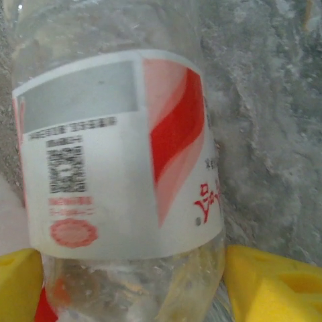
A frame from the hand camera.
Estimate the left/right move needed to align the gripper with the red-and-white label at (116, 154). Give it in m. 0.005 m left.
Which direction along the image's vertical axis must the gripper shift to point at the red-and-white label at (116, 154)? Up.
Need depth of the red-and-white label at (116, 154) from the camera. Give it in m. 0.064 m.
